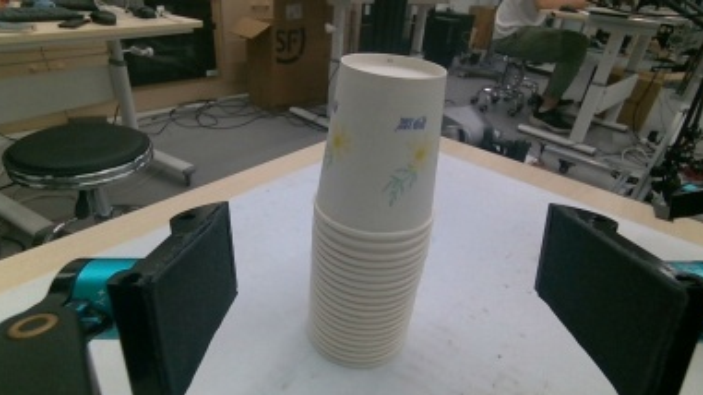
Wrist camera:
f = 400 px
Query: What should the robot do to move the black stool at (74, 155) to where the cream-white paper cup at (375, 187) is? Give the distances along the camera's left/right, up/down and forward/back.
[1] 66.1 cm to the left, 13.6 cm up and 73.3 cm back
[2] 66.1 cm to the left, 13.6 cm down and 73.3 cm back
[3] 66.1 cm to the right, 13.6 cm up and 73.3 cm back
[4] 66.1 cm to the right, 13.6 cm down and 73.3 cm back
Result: [4] 66.1 cm to the right, 13.6 cm down and 73.3 cm back
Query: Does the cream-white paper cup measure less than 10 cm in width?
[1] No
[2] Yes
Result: [2] Yes
